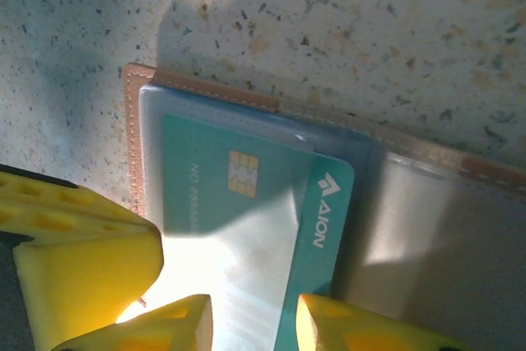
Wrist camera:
[INFO] the teal credit card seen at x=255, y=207 above/below tool axis (wrist cam): up: 2.6 cm
[INFO] TCP to the teal credit card along tool axis: 1.0 cm
